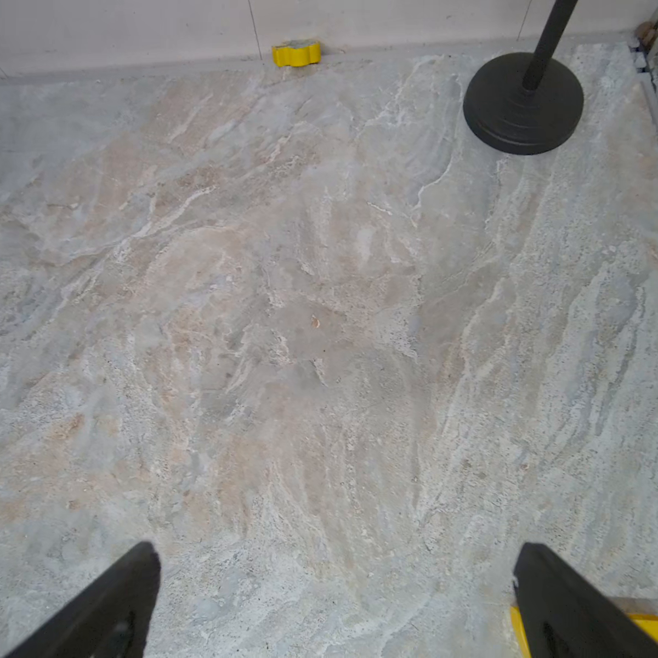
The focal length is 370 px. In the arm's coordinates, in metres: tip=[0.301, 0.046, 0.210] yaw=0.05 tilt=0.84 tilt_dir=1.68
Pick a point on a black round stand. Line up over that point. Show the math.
Black round stand: at (522, 106)
Where the gripper would land: (359, 519)
Gap right in the image ≈ 0.173 m
Gap up in the image ≈ 0.363 m
Image right, in the arm's axes = (cos(yaw), sin(yaw)) = (cos(0.05), sin(0.05)) = (0.999, 0.050)
Image up, in the arm's axes = (-sin(yaw), cos(yaw)) = (-0.050, 0.999)
Move = gap right × image right + gap up × image up = 0.173 × (0.999, 0.050) + 0.363 × (-0.050, 0.999) = (0.155, 0.371) m
Target = tip + move = (0.301, 0.046) + (0.155, 0.371) = (0.456, 0.417) m
Distance to move = √(0.155² + 0.371²) = 0.402 m
Lined up before the move (within 0.02 m)? 0.402 ≥ 0.02, so no
